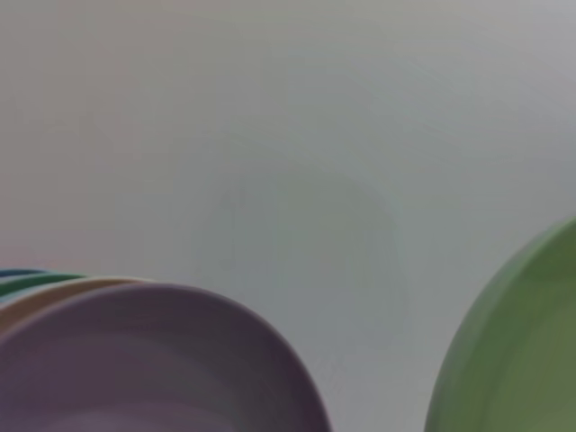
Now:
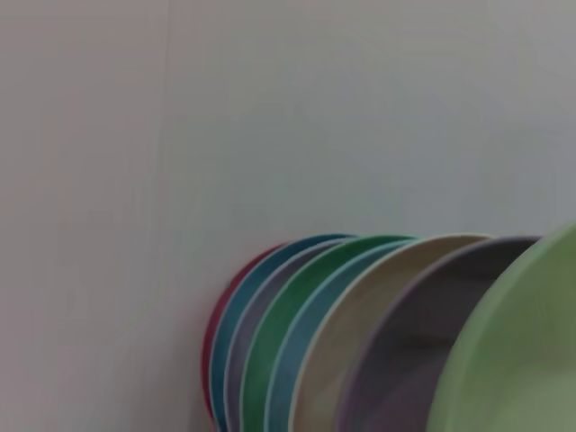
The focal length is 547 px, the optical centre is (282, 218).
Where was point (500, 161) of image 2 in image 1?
[229, 208]
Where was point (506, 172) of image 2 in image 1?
[234, 220]
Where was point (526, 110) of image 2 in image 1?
[257, 161]
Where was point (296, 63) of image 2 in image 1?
[12, 76]
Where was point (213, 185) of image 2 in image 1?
out of view
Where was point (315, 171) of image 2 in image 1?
[25, 200]
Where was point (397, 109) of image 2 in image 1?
[128, 143]
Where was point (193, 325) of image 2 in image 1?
out of view
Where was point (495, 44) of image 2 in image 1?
[232, 93]
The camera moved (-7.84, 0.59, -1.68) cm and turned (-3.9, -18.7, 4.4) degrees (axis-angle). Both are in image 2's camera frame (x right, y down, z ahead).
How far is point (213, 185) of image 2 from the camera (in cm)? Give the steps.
Same point in image 1: out of view, so can't triangulate
Estimated depth ≈ 45.2 cm
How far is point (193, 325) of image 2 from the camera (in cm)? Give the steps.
Same point in image 1: out of view, so can't triangulate
Estimated depth ≈ 44.4 cm
